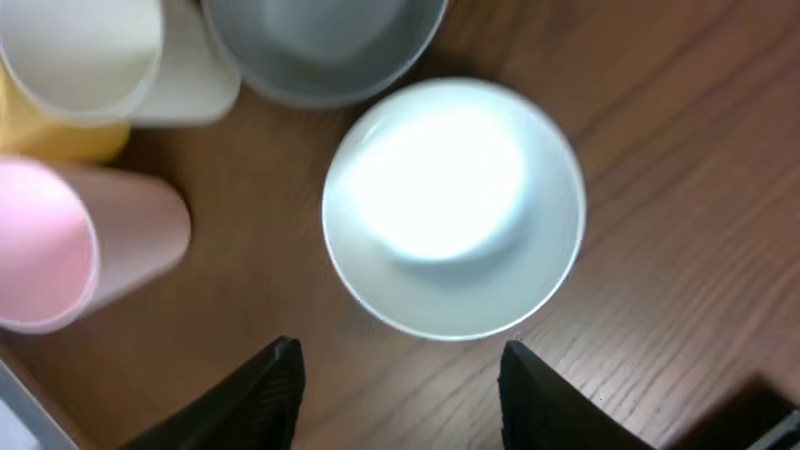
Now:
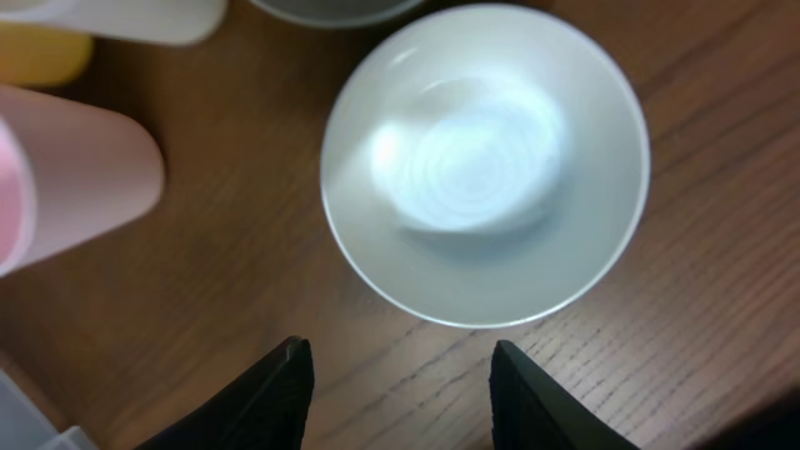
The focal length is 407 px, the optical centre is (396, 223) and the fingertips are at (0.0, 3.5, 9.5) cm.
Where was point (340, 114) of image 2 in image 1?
[336, 169]
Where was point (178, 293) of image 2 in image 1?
[204, 329]
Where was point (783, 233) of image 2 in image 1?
[717, 242]
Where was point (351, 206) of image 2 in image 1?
[350, 242]
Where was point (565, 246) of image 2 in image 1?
[531, 267]
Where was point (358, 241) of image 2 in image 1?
[356, 273]
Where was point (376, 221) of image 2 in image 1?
[372, 256]
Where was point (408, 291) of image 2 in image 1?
[401, 312]
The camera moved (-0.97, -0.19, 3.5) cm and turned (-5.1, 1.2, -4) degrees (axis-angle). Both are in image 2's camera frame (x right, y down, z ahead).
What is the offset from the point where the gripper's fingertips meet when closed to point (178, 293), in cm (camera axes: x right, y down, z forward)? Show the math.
Same point in image 1: (204, 329)
Lens distortion: small, but the shift is too small to rely on once the turn is undone
Depth by eye ≈ 22.9 cm
Right of the camera = (x - centre x) × depth / focal length = (178 - 396) × 22.9 / 407 = -12.3 cm
Down from the camera = (y - centre y) × depth / focal length = (293 - 223) × 22.9 / 407 = 3.9 cm
From the fingertips = (right, down, depth) - fingertips = (-12.3, 3.9, 22.9) - (0.0, 3.5, 9.5) = (-12.3, 0.4, 13.4) cm
Between the fingers? no
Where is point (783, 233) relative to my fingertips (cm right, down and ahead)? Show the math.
Same point in image 1: (717, 242)
Lens distortion: small
Corrected for the turn = (717, 242) rotated by (5.1, -1.2, 4) degrees = (702, 227)
Disparity in x = 702 - 783 = -81 px
Pixels from centre = 702 - 396 = 306 px
Depth = (focal length × move right - pixels from centre × move ahead) / disparity = (407 × (-0.97) - 306 × 3.5) / (-81) = (-394.79 - 1071) / (-81) = -1465.79 / (-81) = 18.1 cm
Right of the camera ≈ 17.4 cm
Down from the camera ≈ 0.4 cm
From the fingertips = (right, down, depth) - fingertips = (17.4, 0.4, 18.1) - (0.0, 3.5, 9.5) = (17.4, -3.1, 8.6) cm
Between the fingers? no
